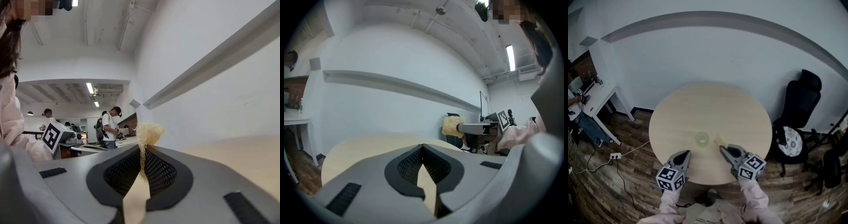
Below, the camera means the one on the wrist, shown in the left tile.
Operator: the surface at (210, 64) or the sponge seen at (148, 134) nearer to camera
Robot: the sponge seen at (148, 134)
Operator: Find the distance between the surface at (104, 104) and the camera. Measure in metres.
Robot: 4.857 metres
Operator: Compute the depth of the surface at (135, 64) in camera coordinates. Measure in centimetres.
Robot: 192.4 centimetres
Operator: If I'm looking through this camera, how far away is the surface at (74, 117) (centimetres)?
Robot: 419.6 centimetres
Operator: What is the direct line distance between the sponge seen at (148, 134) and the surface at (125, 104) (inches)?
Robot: 131.2 inches
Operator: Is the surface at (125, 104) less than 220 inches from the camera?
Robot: yes
